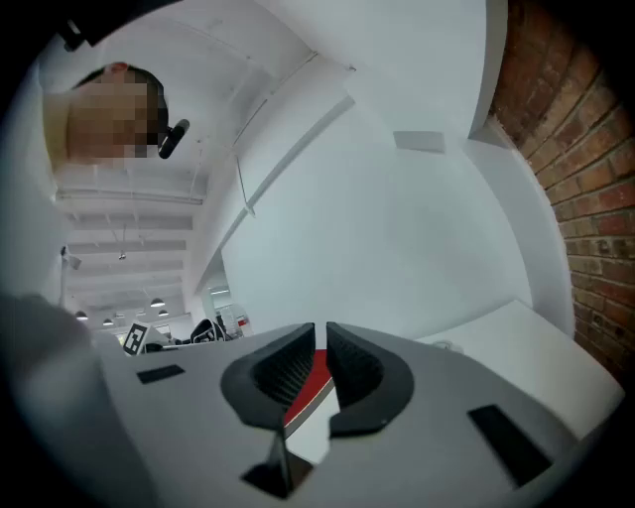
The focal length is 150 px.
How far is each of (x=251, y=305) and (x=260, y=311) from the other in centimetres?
18.5

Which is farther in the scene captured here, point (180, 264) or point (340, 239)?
point (180, 264)

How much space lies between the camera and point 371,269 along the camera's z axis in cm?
77.8

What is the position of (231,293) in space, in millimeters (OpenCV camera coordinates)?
(-1197, 615, 1882)

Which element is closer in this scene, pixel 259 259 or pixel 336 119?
pixel 336 119

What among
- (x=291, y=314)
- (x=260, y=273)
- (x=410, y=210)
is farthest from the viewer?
(x=260, y=273)

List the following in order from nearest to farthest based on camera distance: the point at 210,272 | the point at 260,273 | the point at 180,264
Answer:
the point at 260,273, the point at 210,272, the point at 180,264

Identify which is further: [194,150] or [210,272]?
[210,272]

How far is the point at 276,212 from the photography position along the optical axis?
4.065ft

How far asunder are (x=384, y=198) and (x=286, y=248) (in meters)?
0.790

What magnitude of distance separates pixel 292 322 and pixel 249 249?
876mm

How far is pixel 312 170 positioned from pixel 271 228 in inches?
23.74

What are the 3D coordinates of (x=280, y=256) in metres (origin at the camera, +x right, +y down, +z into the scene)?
(-0.307, 0.060, 1.218)

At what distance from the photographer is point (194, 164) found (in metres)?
1.827

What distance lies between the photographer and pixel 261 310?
1.426 meters

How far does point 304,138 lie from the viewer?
0.988 metres

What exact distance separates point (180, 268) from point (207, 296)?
2.051m

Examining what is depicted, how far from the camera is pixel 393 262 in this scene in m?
0.708

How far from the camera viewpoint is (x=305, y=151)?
41.02 inches

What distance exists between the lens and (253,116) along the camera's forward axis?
138.4 centimetres

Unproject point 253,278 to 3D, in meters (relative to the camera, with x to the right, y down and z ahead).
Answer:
(-0.669, 0.305, 1.485)

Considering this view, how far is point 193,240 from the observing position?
3.057 meters

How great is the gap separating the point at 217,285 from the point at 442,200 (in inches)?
167.48
